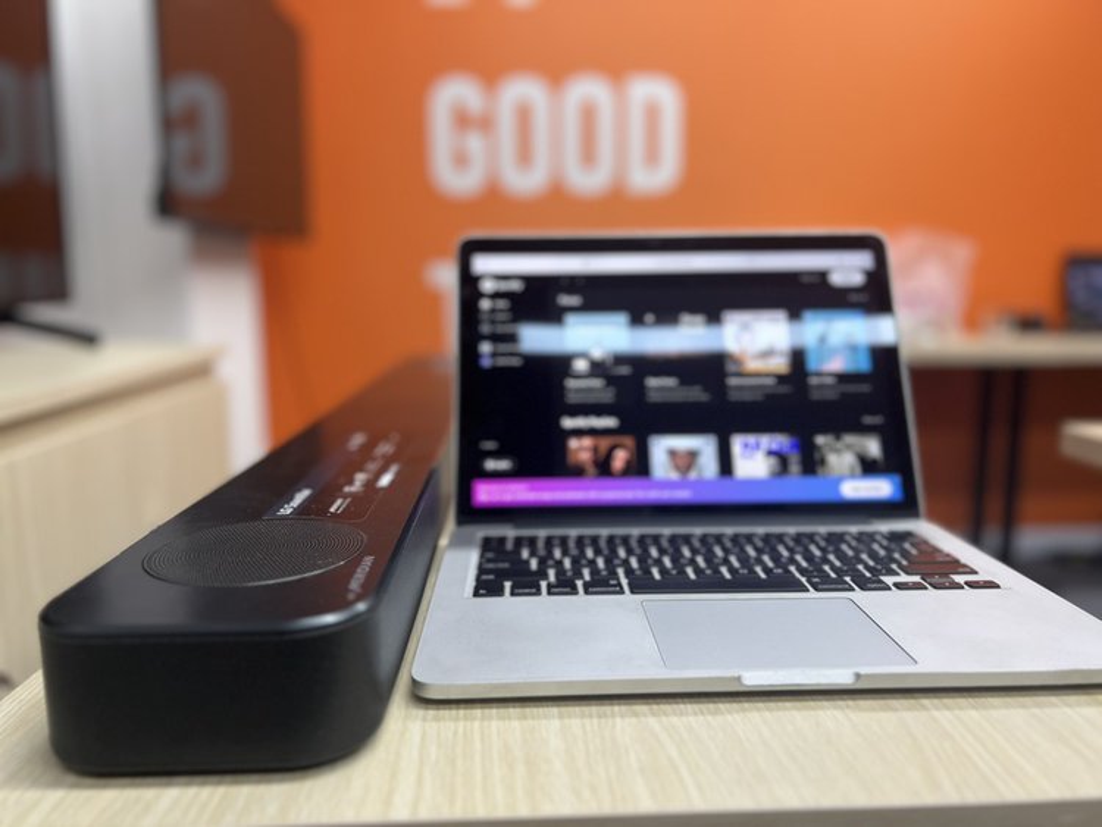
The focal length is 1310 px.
The maximum extent of the laptop screen at pixel (x=682, y=376) is roughly 279mm.
The maximum extent of the laptop keyboard at pixel (x=716, y=563) is roughly 281mm.
Of the pair the laptop screen at pixel (x=682, y=376) and the laptop keyboard at pixel (x=716, y=563), the one farther out is the laptop screen.
